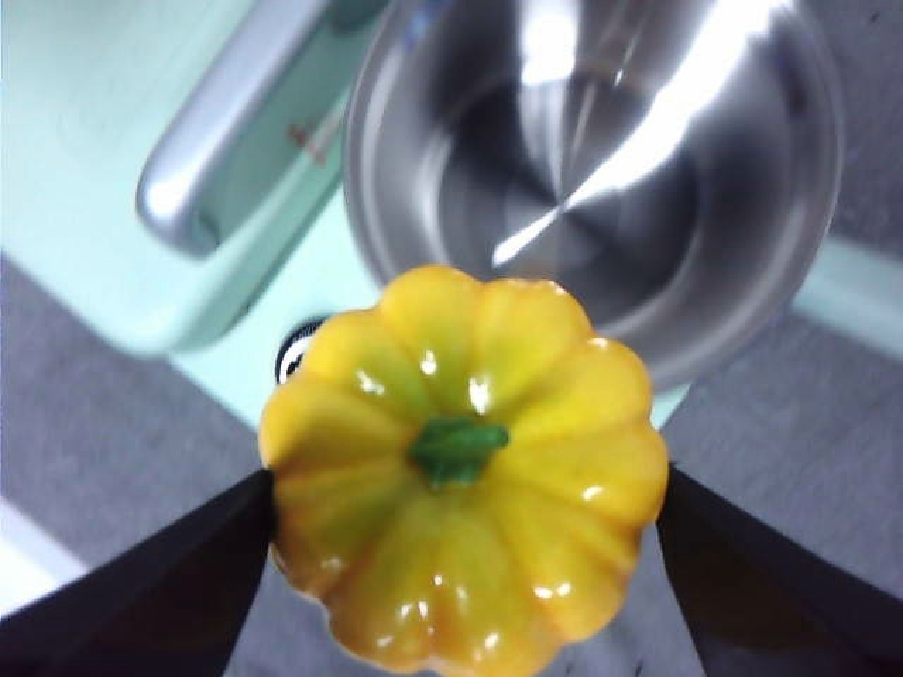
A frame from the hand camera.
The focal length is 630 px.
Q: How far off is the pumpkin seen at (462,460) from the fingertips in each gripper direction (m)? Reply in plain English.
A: About 0.001 m to the left, 0.016 m up and 0.015 m back.
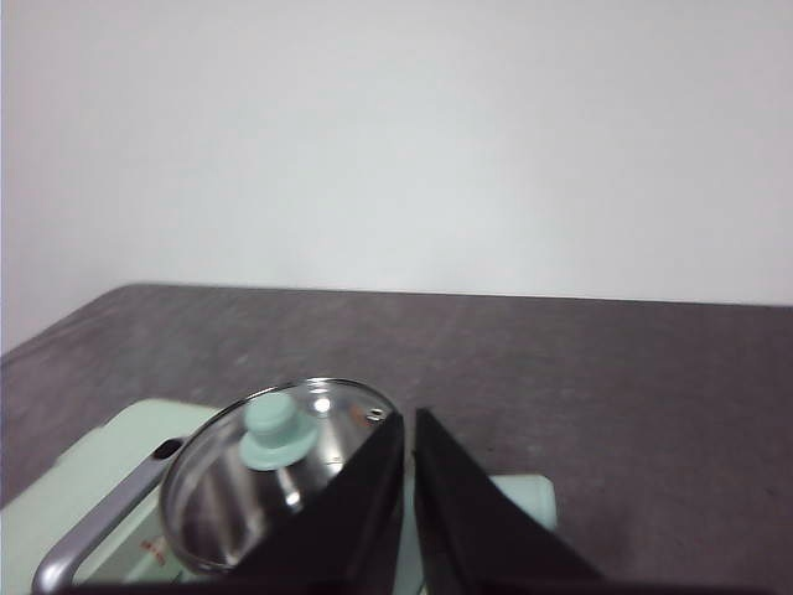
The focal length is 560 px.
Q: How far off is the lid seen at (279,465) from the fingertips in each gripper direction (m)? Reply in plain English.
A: About 0.076 m to the left, 0.141 m down and 0.168 m forward.
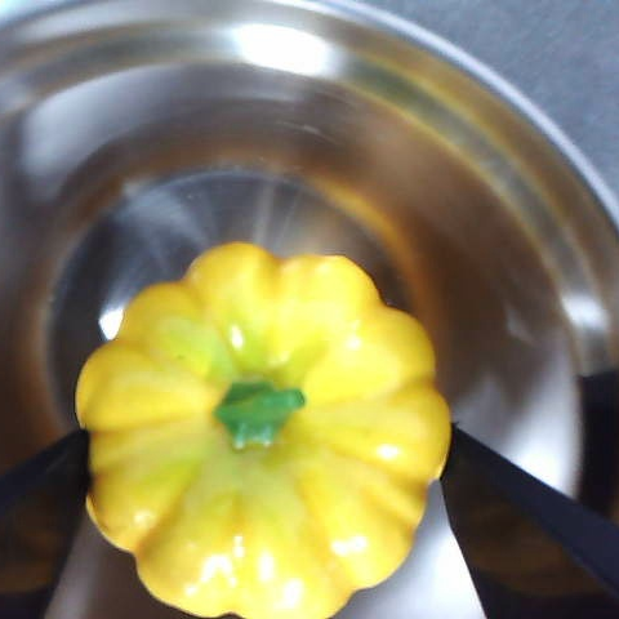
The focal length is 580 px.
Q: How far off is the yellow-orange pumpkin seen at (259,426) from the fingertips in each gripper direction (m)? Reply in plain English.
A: About 0.002 m to the left, 0.019 m up and 0.021 m back.
